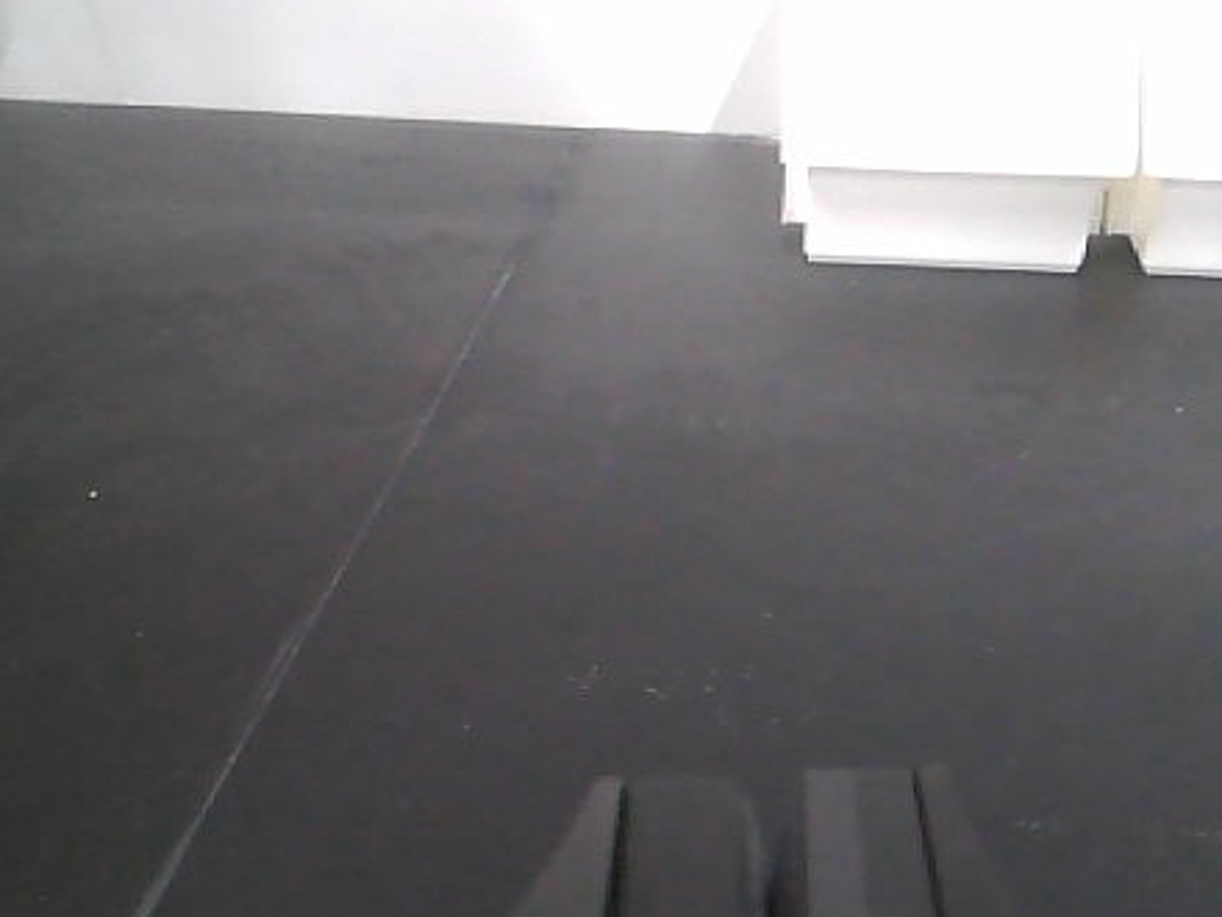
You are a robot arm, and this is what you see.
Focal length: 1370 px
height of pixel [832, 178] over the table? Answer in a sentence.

Pixel [832, 178] is 40 mm above the table.

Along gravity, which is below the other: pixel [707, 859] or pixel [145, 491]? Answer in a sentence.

The one that's lower is pixel [145, 491].

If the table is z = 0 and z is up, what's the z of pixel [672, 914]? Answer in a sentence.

Pixel [672, 914] is 165 mm above the table.

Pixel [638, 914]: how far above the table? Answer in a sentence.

Pixel [638, 914] is 165 mm above the table.

